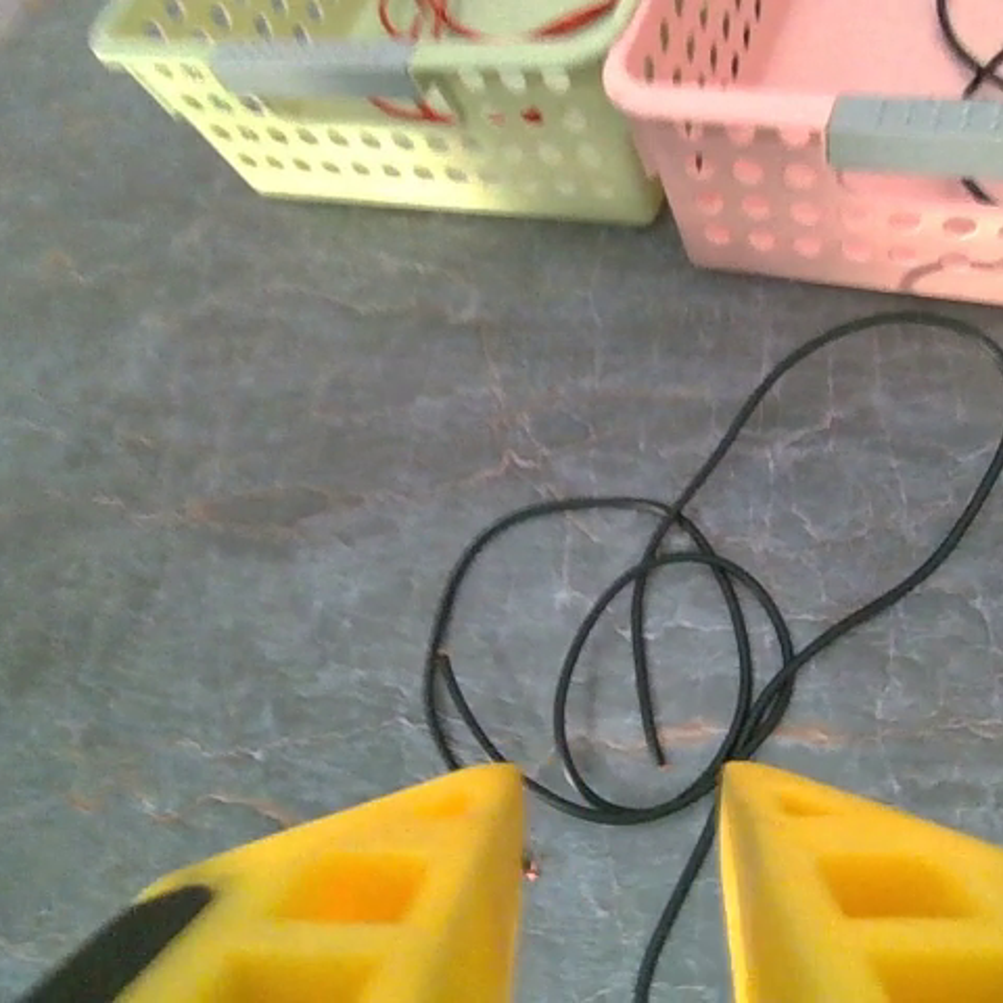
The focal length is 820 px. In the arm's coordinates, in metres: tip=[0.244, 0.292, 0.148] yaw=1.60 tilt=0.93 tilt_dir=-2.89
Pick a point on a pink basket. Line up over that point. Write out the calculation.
Pink basket: at (755, 61)
Spot straight below the gripper: (767, 844)
Gap right in the image ≈ 0.018 m
Gap up in the image ≈ 0.269 m
Image right, in the arm's axes = (cos(yaw), sin(yaw)) = (cos(1.60), sin(1.60)) = (-0.029, 1.000)
Image up, in the arm's axes = (-sin(yaw), cos(yaw)) = (-1.000, -0.029)
Move = gap right * image right + gap up * image up = 0.018 * (-0.029, 1.000) + 0.269 * (-1.000, -0.029) = (-0.270, 0.010) m
Target = tip + move = (0.244, 0.292) + (-0.270, 0.010) = (-0.026, 0.302) m
Distance to move = sqrt((-0.270)^2 + 0.010^2) = 0.270 m
Lined up to begin with (within 0.02 m)? 0.270 >= 0.02, so no
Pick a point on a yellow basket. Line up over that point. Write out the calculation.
Yellow basket: at (272, 78)
Spot straight below the gripper: (767, 844)
Gap right in the image ≈ -0.129 m
Gap up in the image ≈ 0.221 m
Image right, in the arm's axes = (cos(yaw), sin(yaw)) = (cos(1.60), sin(1.60)) = (-0.029, 1.000)
Image up, in the arm's axes = (-sin(yaw), cos(yaw)) = (-1.000, -0.029)
Move = gap right * image right + gap up * image up = -0.129 * (-0.029, 1.000) + 0.221 * (-1.000, -0.029) = (-0.217, -0.135) m
Target = tip + move = (0.244, 0.292) + (-0.217, -0.135) = (0.027, 0.157) m
Distance to move = sqrt((-0.217)^2 + (-0.135)^2) = 0.256 m
Lined up to begin with (within 0.02 m)? 0.256 >= 0.02, so no
